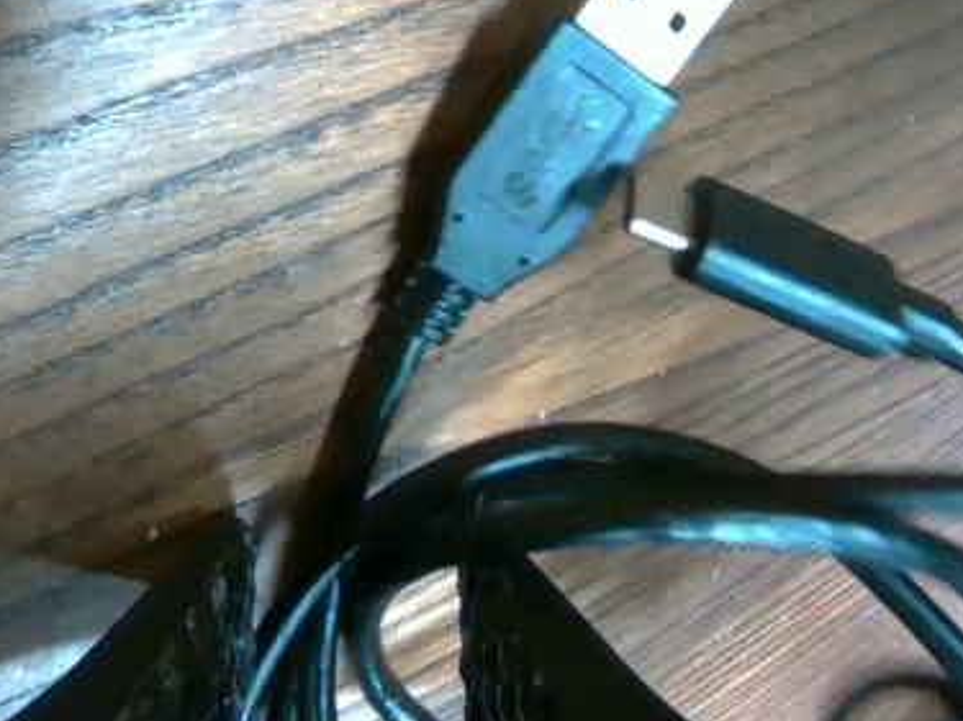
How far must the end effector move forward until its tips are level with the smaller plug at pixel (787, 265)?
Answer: 1.9 cm
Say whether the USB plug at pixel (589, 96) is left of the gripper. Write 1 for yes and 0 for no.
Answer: 0
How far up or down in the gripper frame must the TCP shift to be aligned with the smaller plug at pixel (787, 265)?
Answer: 2.8 cm up
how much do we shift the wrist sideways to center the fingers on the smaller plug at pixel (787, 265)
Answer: 5.2 cm to the right
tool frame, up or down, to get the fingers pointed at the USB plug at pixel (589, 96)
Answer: up
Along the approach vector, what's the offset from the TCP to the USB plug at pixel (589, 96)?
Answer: 1.5 cm
